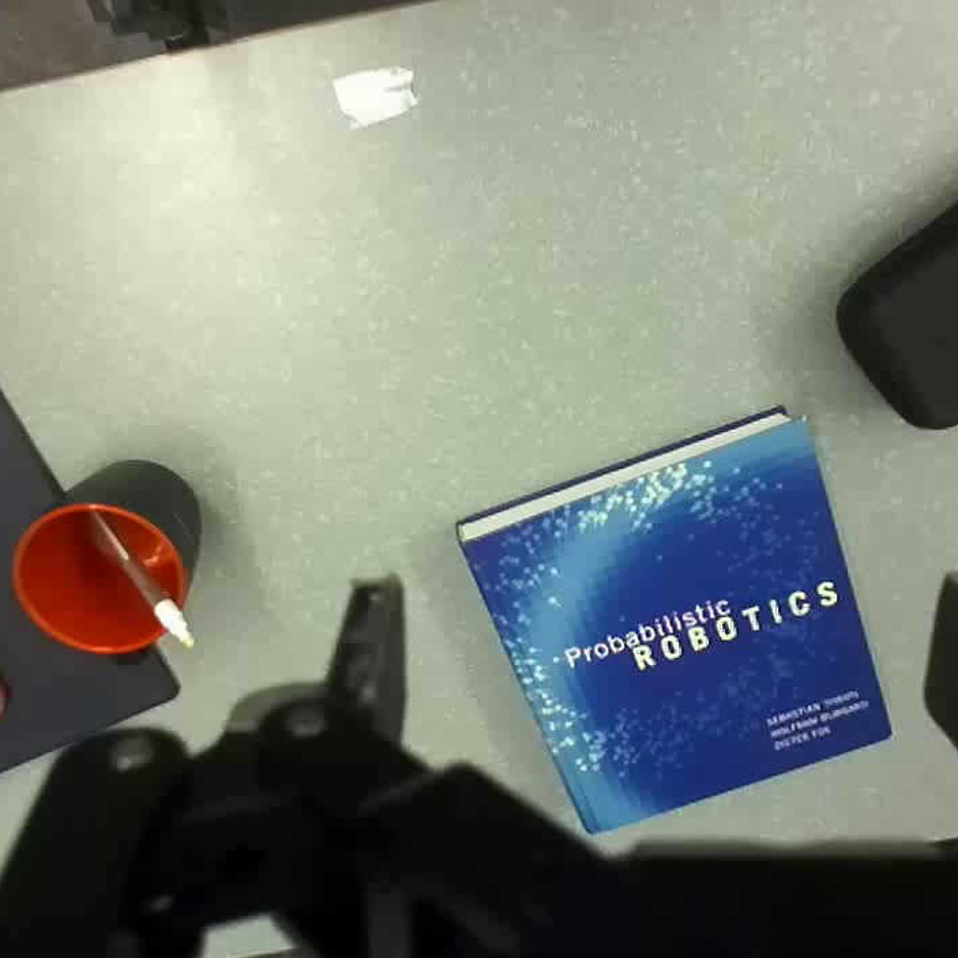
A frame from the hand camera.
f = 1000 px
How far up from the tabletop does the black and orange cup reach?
I'd say 9 cm.

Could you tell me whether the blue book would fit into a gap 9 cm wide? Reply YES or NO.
NO

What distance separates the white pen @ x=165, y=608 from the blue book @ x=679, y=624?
About 30 cm, straight-line.

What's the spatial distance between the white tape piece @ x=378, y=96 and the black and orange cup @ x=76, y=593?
Roughly 32 cm.

